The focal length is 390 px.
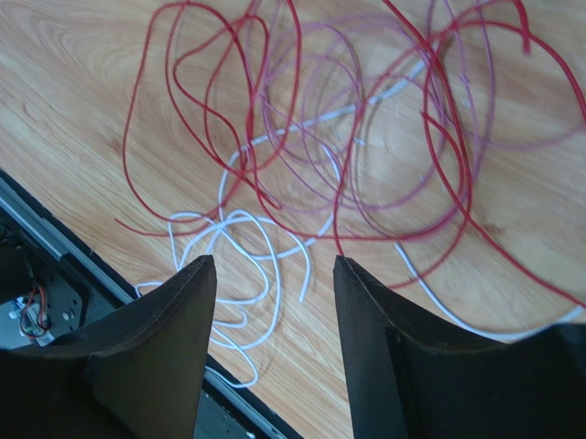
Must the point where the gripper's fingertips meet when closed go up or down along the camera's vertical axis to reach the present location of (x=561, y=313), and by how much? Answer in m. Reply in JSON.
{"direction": "down", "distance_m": 0.027}

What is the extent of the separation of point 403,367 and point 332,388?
218mm

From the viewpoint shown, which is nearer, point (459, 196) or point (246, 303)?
point (459, 196)

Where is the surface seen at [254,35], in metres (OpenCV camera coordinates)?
(-0.022, -0.104, 0.220)

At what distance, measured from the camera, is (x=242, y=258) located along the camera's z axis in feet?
0.891

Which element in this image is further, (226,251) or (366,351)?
(226,251)

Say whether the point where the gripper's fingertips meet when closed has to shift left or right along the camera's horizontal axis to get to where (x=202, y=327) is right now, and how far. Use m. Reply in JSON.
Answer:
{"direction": "left", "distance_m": 0.020}

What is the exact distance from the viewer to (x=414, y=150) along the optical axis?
196mm

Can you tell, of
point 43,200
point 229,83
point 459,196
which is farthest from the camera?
point 43,200

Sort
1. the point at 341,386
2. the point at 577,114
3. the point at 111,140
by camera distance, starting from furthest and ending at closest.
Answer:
the point at 111,140 > the point at 341,386 > the point at 577,114

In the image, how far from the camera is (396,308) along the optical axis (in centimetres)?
9.2

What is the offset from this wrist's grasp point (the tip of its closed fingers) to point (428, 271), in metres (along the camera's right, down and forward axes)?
(0.078, 0.011, 0.060)

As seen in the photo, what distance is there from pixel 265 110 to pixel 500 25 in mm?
122

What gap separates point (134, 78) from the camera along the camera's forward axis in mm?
275

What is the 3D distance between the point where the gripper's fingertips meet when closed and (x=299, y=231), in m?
0.094

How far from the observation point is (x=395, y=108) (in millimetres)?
195

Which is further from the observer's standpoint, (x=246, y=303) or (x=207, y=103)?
(x=246, y=303)

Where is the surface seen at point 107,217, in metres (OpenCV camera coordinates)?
(-0.163, -0.001, 0.337)

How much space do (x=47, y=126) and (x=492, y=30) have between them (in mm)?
354

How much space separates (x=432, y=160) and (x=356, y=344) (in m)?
0.119

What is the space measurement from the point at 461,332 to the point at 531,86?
0.134m

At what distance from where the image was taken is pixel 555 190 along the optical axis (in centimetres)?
17.3

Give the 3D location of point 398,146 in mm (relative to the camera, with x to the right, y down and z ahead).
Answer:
(53, -37, 199)

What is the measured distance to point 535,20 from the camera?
0.160 m

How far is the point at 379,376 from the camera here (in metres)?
0.082

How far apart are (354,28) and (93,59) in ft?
0.686

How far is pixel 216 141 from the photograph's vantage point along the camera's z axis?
254 mm
